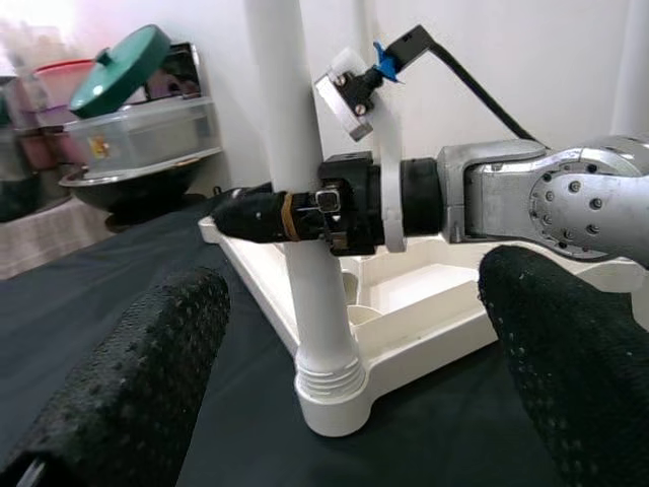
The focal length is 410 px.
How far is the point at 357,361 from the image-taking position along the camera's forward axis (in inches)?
11.50

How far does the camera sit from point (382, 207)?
0.754 ft

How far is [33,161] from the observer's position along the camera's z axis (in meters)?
1.060

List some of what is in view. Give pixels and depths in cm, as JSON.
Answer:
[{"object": "leg", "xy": [305, 255], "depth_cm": 26.0}]

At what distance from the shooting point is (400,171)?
9.18 inches

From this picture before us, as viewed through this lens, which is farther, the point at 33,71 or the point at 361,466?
the point at 33,71

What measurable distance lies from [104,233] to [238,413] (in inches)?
39.58

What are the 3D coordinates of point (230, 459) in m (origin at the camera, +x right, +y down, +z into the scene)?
(-0.071, 0.156, 0.285)

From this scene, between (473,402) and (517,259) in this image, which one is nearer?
(517,259)

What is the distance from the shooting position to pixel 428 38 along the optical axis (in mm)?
234

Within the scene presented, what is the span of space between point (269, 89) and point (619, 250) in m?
0.195

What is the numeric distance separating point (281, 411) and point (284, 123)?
8.64 inches

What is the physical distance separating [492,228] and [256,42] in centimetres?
16.8

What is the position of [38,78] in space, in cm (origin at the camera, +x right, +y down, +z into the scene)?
(-74.8, -40.4, 103.1)

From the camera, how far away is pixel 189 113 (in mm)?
984

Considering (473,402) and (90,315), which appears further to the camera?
(90,315)

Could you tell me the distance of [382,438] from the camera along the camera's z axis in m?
0.285

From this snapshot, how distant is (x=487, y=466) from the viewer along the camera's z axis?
0.253 meters
